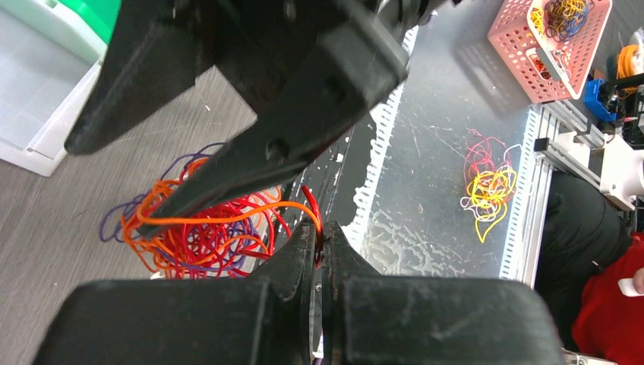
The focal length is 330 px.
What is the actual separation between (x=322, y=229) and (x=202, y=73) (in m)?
0.102

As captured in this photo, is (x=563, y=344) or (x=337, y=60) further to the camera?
(x=563, y=344)

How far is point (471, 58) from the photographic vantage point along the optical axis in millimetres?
604

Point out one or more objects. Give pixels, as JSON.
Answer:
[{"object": "cables", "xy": [205, 236]}]

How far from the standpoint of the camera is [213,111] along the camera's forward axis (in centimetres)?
37.5

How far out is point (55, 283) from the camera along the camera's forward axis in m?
0.300

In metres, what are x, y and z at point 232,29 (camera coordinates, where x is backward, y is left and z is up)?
(-0.135, 0.037, 0.064)

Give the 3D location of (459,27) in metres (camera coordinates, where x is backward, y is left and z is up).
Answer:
(-0.590, -0.249, 0.284)

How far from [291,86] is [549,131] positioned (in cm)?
82.6

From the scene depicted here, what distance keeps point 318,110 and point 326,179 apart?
34.6 cm

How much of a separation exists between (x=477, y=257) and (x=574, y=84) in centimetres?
40.2

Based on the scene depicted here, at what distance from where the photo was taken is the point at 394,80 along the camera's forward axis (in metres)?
0.090

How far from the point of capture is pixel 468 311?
0.032 meters

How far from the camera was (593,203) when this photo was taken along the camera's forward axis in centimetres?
74.4

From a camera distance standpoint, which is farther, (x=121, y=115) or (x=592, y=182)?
(x=592, y=182)

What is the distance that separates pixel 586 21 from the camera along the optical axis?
711 millimetres

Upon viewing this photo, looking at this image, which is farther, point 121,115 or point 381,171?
point 381,171

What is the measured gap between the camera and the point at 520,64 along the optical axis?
0.632 metres
